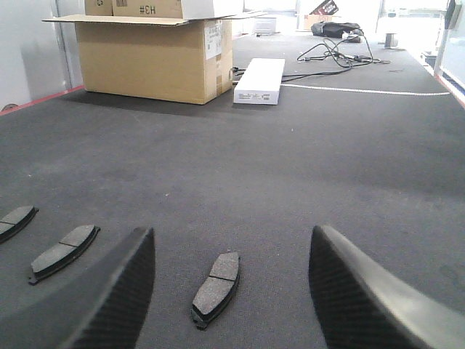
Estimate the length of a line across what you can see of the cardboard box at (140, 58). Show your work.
Physical span ~ 50.9 cm
Edge pixels: (80, 57), (232, 62)
Span in pixels = sqrt((232 - 80)**2 + (62 - 57)**2) = 152 px
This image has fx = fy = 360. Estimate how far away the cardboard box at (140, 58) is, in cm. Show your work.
Distance = focal length * physical span / span in pixels = 360 * 50.9 / 152 = 120.6 cm
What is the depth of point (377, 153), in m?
0.786
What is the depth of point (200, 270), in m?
0.455
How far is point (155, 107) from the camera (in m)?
1.099
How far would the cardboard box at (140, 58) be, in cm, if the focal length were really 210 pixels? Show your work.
Distance = focal length * physical span / span in pixels = 210 * 50.9 / 152 = 70.3 cm
